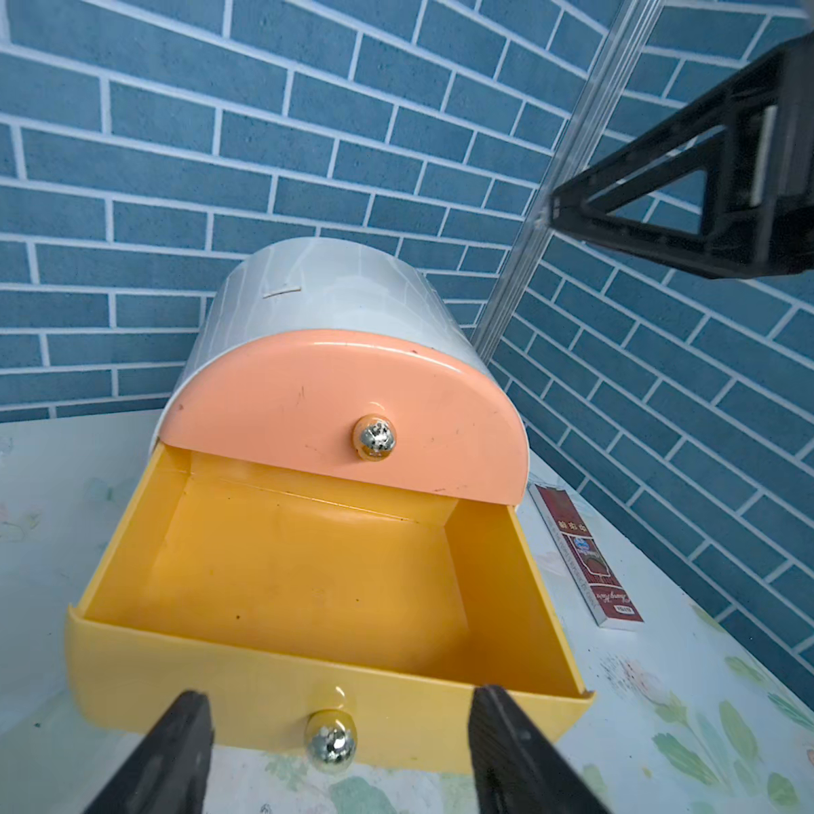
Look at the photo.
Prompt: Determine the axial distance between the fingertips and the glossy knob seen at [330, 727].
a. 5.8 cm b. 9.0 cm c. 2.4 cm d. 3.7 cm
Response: a.

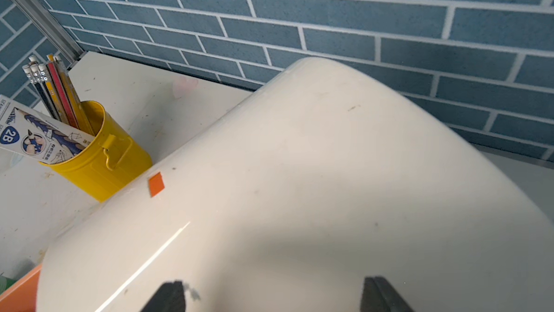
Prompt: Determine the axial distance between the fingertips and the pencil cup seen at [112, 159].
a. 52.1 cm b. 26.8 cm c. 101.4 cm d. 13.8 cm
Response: b.

